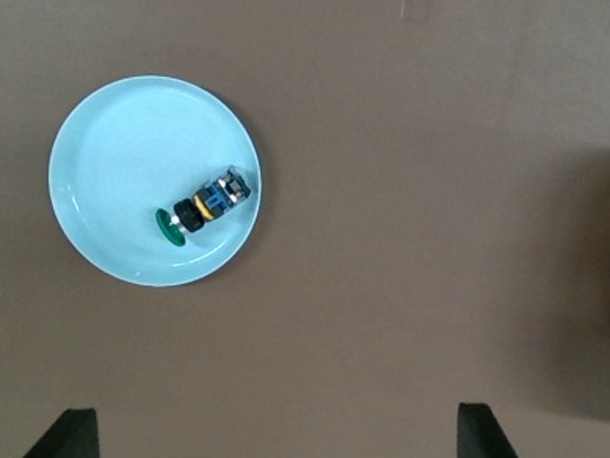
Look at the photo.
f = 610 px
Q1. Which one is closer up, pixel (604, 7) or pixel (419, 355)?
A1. pixel (604, 7)

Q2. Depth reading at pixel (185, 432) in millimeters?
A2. about 599 mm

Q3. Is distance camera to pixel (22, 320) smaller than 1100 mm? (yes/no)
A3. yes

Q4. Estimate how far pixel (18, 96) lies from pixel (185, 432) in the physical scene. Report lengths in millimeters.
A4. about 346 mm

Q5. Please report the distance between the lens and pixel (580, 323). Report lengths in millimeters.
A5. about 562 mm

